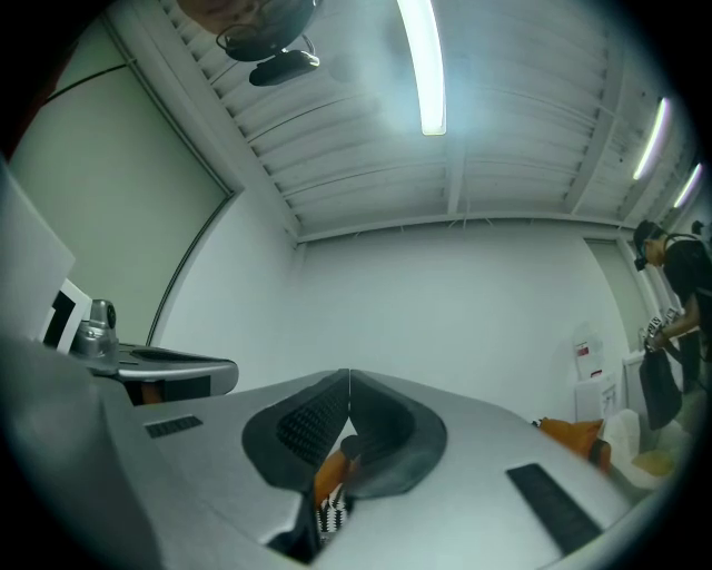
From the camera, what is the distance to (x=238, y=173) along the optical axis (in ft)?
3.994

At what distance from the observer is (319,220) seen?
211.0 cm

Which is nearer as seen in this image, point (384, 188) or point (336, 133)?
point (336, 133)

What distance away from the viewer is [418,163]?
1.392 metres

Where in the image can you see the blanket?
(329, 511)

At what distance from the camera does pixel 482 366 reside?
107.1 centimetres

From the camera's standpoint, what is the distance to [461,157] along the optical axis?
1104 millimetres

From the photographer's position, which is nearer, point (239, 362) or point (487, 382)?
point (487, 382)

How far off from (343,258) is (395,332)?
1051mm

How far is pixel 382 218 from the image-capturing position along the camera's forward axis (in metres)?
1.876

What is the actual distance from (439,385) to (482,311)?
0.744 metres

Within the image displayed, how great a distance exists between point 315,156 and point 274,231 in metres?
0.920

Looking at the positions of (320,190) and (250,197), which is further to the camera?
(320,190)

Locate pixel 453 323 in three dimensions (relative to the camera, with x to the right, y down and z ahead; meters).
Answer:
(0.847, 0.322, 1.309)

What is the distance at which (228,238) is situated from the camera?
120.1cm

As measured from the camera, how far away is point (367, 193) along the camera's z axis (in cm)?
174.4

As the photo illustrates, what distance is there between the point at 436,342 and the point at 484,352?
415mm

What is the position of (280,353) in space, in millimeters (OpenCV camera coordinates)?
(-755, 690, 1571)
